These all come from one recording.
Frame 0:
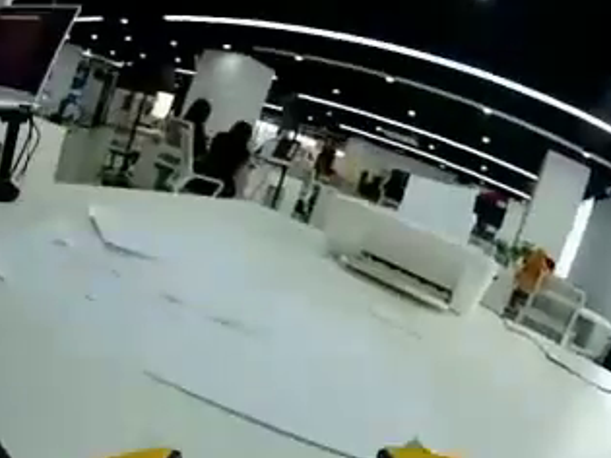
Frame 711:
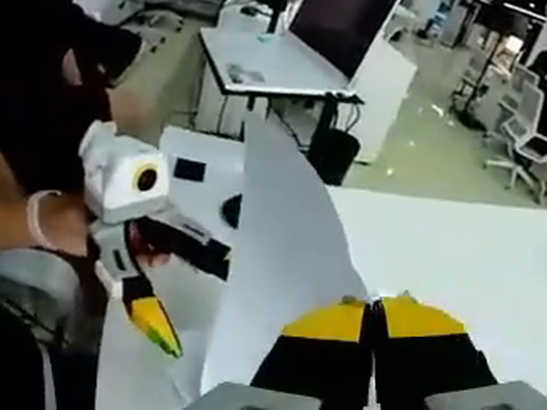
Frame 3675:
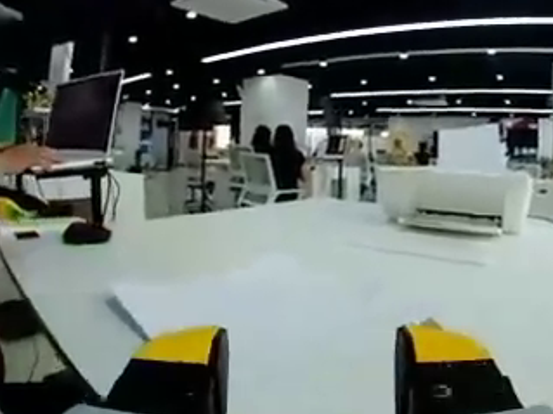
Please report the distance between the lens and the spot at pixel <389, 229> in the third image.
The depth is 882 mm.

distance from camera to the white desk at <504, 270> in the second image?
Approximately 544 mm.

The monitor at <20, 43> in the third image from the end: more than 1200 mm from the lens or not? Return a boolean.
false

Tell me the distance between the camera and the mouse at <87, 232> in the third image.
It's roughly 643 mm from the lens.

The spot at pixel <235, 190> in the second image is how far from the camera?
Depth: 569 mm.

